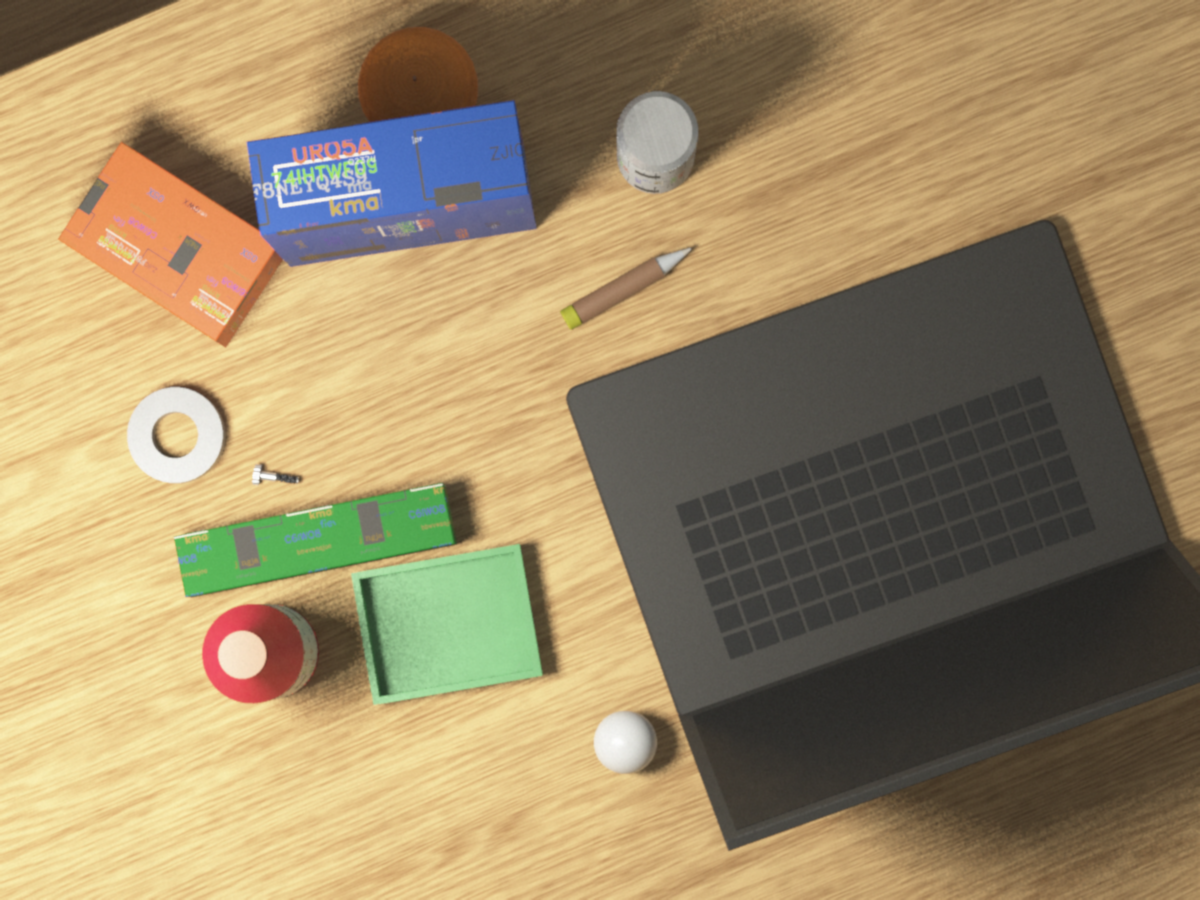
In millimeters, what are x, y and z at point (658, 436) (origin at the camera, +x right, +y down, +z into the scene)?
(40, -9, 2563)

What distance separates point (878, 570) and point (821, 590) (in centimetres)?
4.1

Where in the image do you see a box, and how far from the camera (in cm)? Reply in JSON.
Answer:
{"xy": [315, 540], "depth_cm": 253.3}

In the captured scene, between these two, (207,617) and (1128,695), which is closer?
(1128,695)

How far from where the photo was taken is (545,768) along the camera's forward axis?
2.566 m

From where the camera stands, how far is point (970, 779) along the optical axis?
100.94 inches

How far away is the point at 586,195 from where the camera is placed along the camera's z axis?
2582 millimetres

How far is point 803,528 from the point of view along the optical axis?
2.559 m

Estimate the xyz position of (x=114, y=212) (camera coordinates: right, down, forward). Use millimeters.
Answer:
(-325, -159, 2517)

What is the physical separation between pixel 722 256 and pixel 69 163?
45.3cm

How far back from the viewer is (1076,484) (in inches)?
100.76

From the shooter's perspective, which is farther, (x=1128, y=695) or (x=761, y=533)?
(x=761, y=533)

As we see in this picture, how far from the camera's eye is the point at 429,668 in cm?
256.6

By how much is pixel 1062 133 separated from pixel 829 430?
261mm

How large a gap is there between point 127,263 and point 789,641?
0.514 m

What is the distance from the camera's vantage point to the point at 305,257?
2533 mm

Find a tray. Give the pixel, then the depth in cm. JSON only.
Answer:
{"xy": [446, 624], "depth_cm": 256.7}

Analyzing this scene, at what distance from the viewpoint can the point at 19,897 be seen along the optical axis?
2563 mm

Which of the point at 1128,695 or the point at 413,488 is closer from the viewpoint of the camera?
the point at 1128,695
